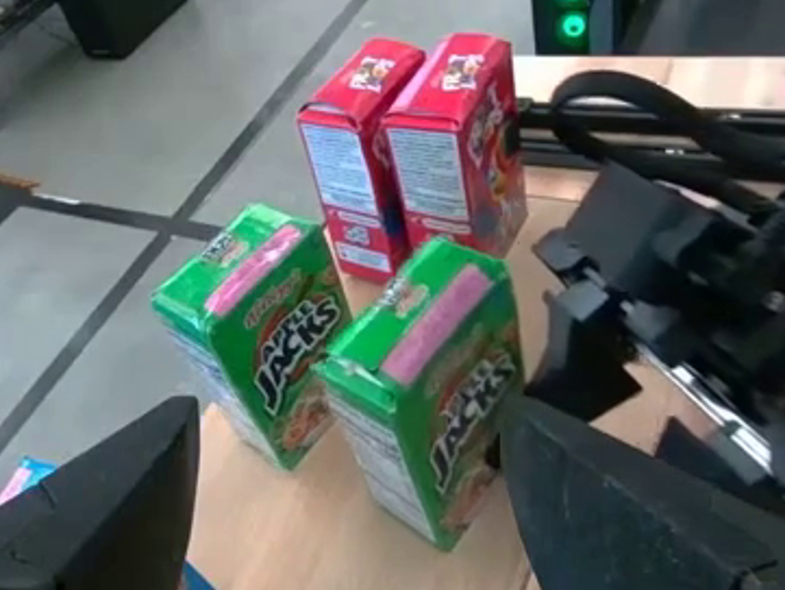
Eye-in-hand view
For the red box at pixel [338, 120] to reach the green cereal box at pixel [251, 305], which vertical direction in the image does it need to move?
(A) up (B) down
B
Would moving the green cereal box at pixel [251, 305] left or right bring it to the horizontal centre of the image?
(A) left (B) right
B
